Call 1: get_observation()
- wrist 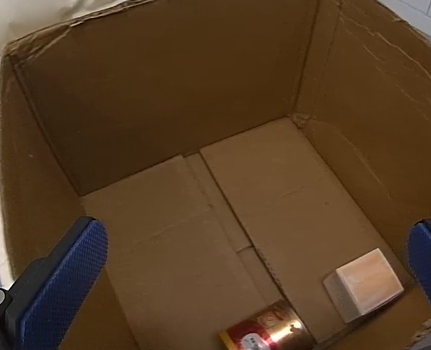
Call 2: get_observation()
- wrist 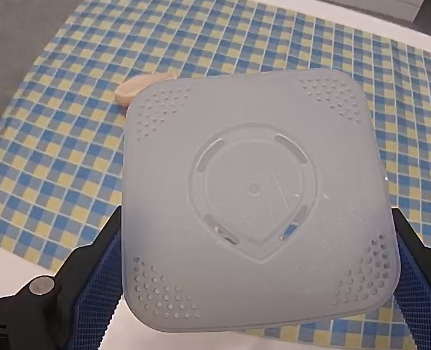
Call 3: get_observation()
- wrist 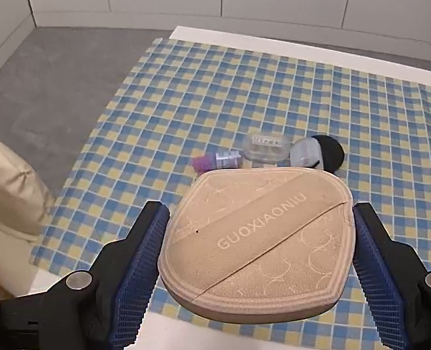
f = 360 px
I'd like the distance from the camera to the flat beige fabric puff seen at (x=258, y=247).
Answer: ~10.8 centimeters.
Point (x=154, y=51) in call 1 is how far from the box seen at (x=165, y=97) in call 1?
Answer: ~5.9 centimeters.
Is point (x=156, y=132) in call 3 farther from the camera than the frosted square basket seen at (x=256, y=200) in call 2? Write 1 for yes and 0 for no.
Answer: 1
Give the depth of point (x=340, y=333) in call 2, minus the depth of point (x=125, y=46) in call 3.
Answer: -104.2 centimeters.
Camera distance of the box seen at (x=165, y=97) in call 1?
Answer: ~34.0 centimeters.
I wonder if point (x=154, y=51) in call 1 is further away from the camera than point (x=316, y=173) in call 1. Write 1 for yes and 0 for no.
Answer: 0
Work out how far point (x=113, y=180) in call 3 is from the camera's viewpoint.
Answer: ~42.1 centimeters.
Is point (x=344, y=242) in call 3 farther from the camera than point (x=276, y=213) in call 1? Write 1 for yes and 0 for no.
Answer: 0
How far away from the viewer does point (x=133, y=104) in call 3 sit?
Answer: ~49.4 centimeters.
